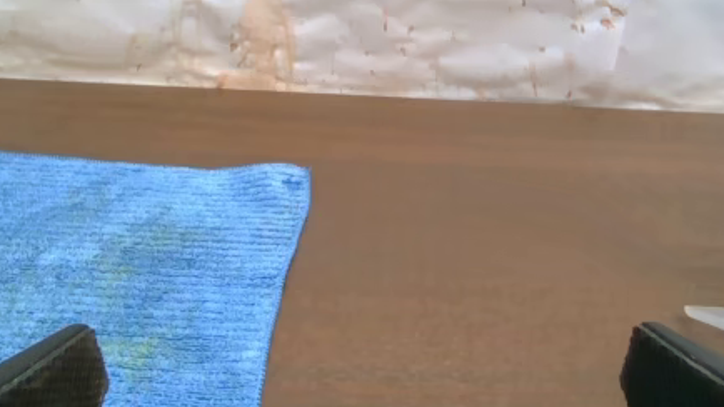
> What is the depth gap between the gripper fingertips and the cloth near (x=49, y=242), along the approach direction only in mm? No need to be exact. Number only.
228
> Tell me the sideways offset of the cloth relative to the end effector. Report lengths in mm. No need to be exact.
left: 228
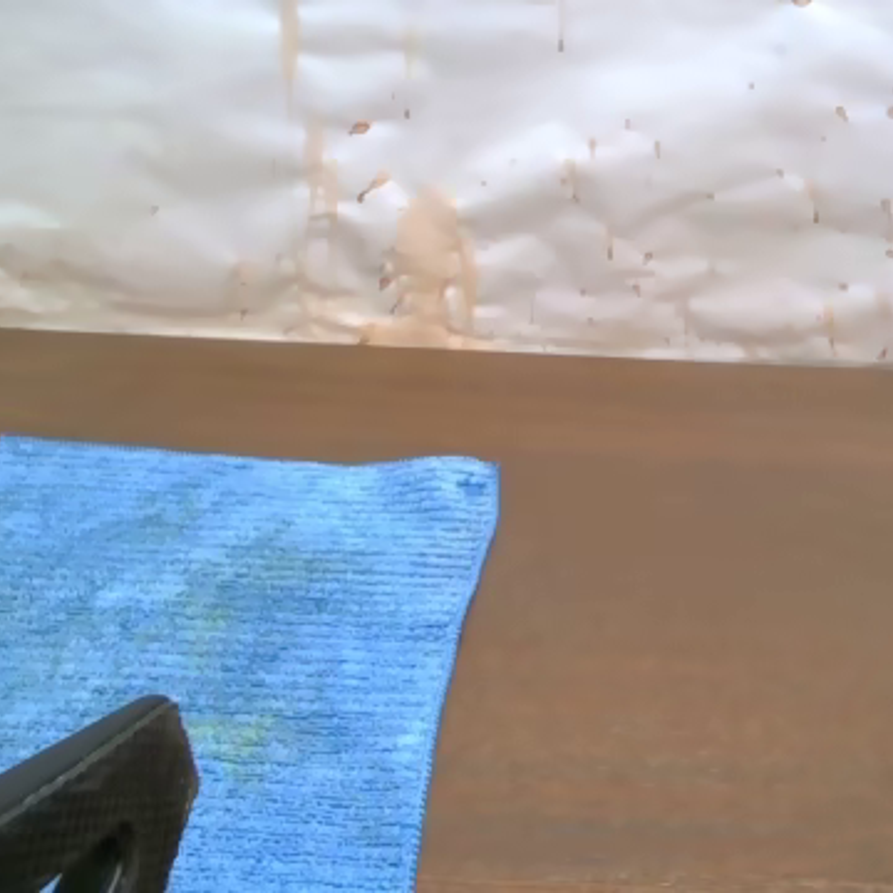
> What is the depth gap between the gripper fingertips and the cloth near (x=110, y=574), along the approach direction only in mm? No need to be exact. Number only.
227
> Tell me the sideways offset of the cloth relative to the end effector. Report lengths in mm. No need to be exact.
left: 228
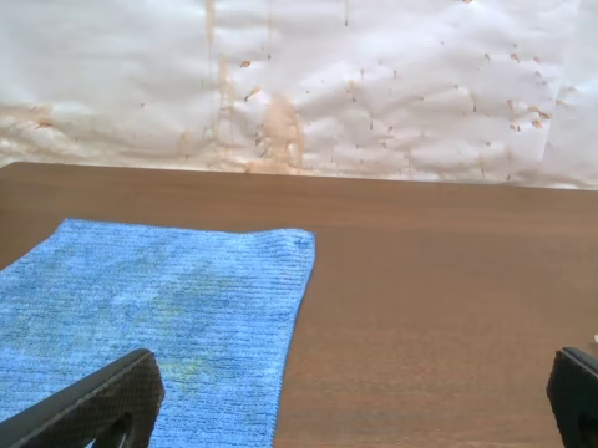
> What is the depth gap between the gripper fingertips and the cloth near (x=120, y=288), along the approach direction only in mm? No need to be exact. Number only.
228
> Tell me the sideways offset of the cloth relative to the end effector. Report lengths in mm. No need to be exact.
left: 228
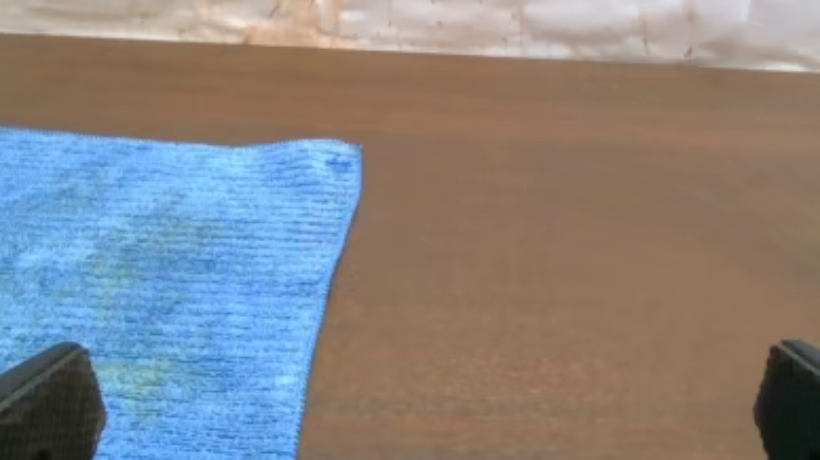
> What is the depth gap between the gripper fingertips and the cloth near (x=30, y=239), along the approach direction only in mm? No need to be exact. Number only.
228
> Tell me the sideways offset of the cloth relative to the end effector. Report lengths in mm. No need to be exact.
left: 228
